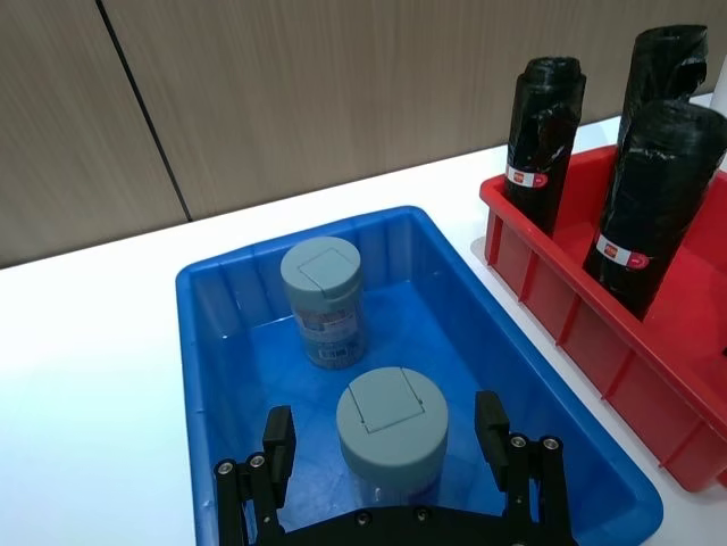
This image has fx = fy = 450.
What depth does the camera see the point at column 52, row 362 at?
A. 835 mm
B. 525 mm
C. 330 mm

C. 330 mm

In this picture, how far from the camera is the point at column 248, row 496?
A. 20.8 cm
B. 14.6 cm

B. 14.6 cm

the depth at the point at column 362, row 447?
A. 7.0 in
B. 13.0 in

A. 7.0 in

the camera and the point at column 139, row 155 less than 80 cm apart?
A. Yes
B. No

A. Yes

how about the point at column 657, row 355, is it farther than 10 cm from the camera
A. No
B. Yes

B. Yes

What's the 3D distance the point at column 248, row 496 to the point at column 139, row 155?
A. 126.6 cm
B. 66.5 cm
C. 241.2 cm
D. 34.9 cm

D. 34.9 cm

